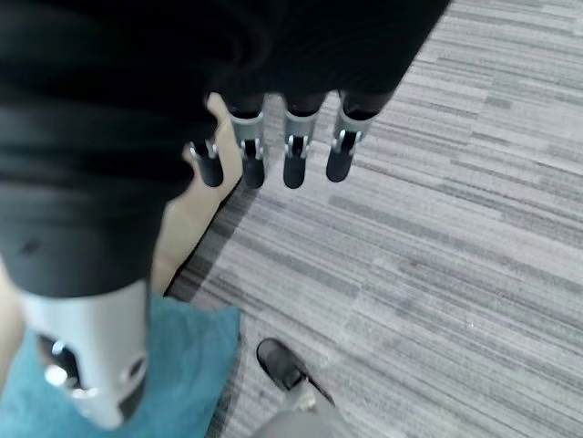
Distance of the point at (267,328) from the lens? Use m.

0.621 meters

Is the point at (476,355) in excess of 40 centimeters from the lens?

yes

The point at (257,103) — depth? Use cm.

12.0 centimeters

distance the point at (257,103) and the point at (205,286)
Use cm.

61.1 centimeters

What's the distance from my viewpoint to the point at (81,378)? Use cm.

6.2 centimeters

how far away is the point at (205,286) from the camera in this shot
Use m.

0.681 meters

